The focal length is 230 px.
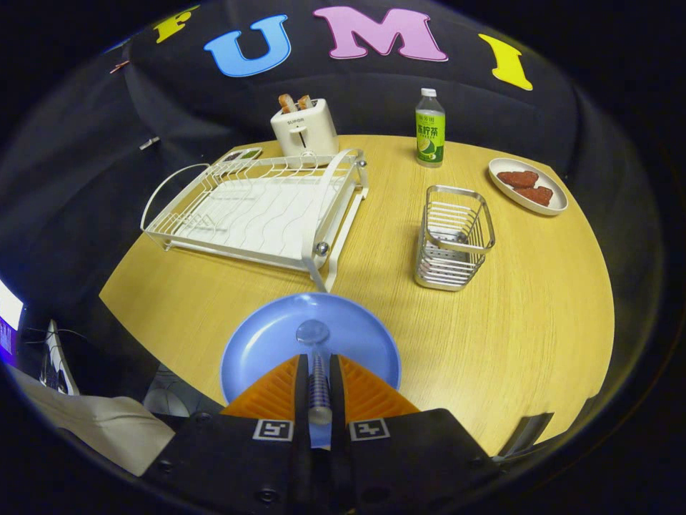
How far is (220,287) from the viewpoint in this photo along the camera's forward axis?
0.32 meters

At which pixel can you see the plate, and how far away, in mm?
[266, 343], 246 mm

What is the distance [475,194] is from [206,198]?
1.806 ft

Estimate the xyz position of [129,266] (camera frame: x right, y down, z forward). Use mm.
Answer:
(-537, 19, 410)

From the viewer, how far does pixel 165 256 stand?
0.40m

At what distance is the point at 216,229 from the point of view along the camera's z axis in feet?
1.30

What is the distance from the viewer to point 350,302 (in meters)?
0.25

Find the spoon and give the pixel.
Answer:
[316, 357]

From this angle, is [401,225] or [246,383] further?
[401,225]

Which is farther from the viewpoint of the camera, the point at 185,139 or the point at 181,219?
the point at 185,139

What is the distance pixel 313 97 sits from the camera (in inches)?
21.66

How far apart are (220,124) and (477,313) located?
101.1cm

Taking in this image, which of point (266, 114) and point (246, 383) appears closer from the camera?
point (246, 383)

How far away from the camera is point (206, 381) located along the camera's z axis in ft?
0.73

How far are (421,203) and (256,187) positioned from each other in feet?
1.11

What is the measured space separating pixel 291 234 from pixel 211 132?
2.563 feet

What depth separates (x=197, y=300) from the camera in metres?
0.31

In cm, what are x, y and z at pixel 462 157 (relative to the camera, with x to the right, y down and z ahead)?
(29.3, -27.6, 46.3)

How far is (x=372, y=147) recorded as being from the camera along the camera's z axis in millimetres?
533
